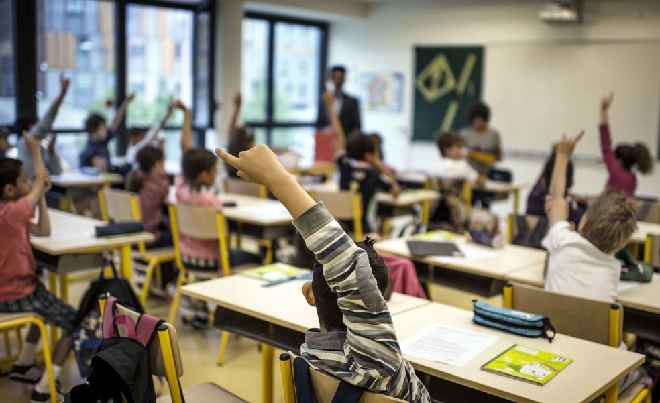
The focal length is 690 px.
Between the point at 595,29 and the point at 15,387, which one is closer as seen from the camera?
the point at 15,387

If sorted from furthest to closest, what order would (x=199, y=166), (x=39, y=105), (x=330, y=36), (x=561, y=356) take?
(x=330, y=36)
(x=39, y=105)
(x=199, y=166)
(x=561, y=356)

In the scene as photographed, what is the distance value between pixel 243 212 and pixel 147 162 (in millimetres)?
740

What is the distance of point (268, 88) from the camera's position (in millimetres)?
9664

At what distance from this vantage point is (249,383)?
335cm

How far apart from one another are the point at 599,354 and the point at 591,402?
182 millimetres

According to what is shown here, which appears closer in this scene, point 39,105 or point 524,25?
point 39,105

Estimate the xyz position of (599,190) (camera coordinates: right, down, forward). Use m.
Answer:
(3.11, -0.13, 7.92)

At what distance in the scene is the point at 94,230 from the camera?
3385 mm

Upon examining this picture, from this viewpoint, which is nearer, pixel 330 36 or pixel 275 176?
pixel 275 176

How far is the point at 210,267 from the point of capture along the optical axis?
3.88 metres

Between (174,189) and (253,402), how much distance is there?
275cm

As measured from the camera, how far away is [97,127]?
6.05 meters

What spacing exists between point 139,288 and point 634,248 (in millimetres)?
3217

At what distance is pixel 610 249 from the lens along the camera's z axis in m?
2.61

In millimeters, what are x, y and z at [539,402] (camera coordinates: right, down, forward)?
(517, 497, 1693)

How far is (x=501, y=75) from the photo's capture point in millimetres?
8617

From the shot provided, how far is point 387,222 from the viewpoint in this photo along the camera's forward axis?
221 inches

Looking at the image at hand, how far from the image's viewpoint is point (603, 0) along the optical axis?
25.1 feet

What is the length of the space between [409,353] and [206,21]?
6.77m

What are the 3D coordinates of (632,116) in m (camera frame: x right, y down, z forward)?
(3.35, -0.94, 7.58)

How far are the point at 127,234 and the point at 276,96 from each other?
22.0 feet

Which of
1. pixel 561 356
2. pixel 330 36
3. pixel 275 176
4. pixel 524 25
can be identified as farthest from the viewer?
pixel 330 36
